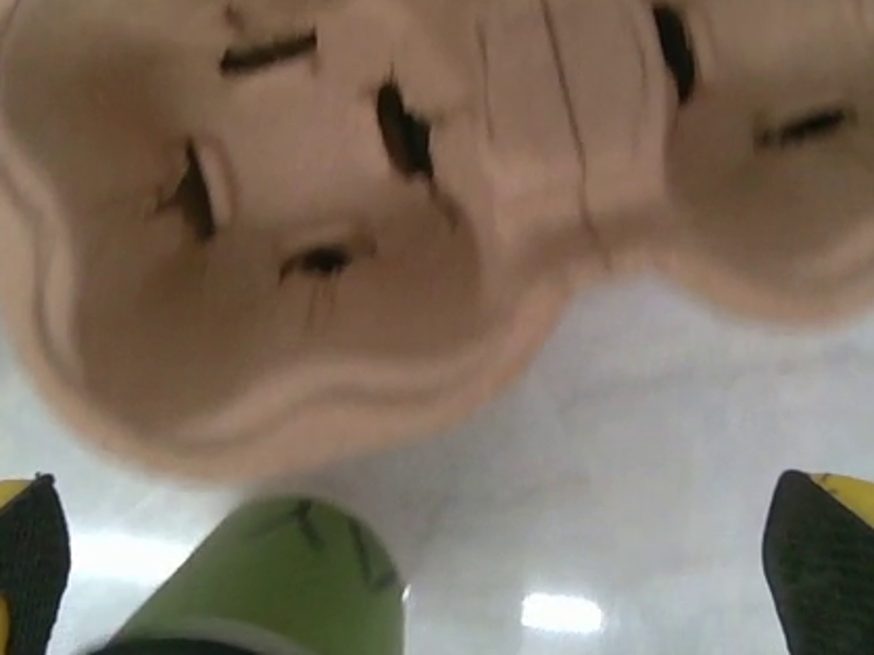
If the lidded cup located at (265, 616) were slid sideways to the farther side edge of the photo, which edge would it reach, left or right?
Right.
If this picture were rotated 90 degrees counterclockwise, which of the carrier located at (370, 126) or the lidded cup located at (265, 616) would be further left?
The carrier.
